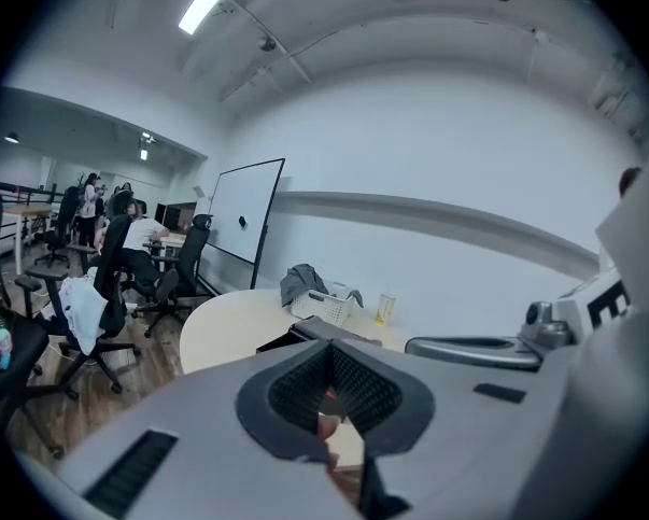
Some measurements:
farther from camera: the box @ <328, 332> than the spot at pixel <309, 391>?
yep
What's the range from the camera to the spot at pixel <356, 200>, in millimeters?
Somewhere near 1107 mm.
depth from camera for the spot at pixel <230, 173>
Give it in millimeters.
Somewhere near 1582 mm.
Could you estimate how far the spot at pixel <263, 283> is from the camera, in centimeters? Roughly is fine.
The camera is 153 cm from the spot at pixel <263, 283>.
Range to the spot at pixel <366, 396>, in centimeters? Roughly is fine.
I'd estimate 7 cm.
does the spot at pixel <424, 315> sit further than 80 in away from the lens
nope
